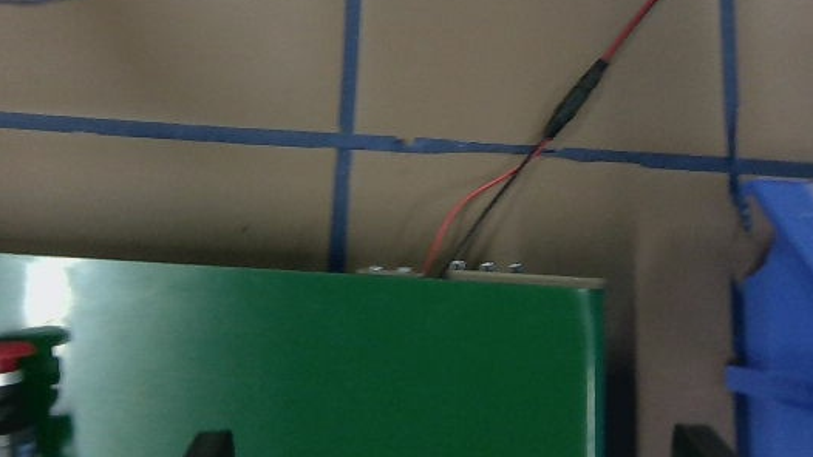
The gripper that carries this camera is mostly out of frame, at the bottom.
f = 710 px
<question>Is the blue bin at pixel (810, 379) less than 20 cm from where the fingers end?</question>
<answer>No</answer>
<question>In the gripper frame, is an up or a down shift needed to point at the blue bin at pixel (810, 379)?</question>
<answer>Down</answer>
